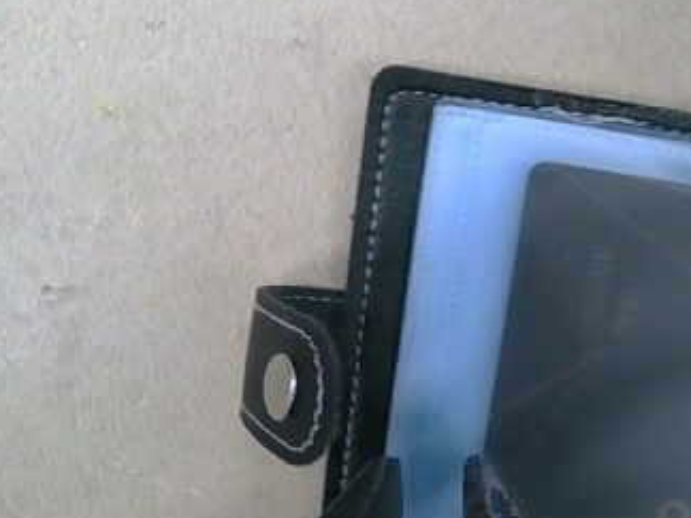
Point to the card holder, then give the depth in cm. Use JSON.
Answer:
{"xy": [425, 222], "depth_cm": 15.1}

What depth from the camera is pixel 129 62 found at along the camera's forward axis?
0.506 feet

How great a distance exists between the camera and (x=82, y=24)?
0.154 m

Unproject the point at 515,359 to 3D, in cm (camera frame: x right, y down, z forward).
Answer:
(3.2, 1.9, 15.2)

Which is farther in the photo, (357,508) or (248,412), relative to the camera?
(248,412)

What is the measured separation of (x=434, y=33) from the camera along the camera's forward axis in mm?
154

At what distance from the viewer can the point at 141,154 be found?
15.6cm

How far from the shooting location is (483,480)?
12.4cm

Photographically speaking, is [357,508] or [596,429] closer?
[357,508]

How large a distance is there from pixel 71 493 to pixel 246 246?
0.057 metres

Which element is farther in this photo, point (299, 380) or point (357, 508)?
point (299, 380)

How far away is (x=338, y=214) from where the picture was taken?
0.157 meters

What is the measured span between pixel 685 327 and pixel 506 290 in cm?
3.5

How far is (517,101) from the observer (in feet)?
0.502

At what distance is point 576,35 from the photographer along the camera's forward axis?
0.155 m

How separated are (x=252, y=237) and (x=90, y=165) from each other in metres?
0.030

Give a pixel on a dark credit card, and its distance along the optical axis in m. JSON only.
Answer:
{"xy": [638, 393], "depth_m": 0.150}

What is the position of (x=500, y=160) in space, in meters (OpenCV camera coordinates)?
(0.028, -0.018, 0.150)
